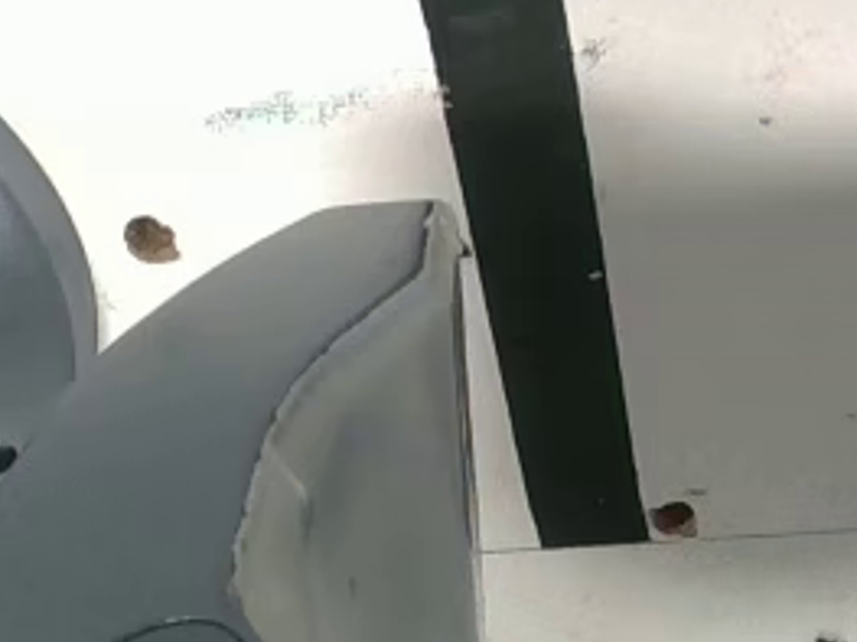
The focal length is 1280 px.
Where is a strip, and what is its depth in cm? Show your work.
Location: (496, 86)
Endpoints: (445, 105), (574, 84)
Size in pixels = sqrt((574 - 445)^2 + (105 - 84)^2) = 131 px
Actual size ≈ 1.9 cm
Depth = focal length * actual size / size in pixels = 1280 * 1.9 / 131 = 18.6 cm
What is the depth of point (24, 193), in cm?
19.8
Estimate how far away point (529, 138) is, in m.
0.19
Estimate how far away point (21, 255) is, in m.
0.20
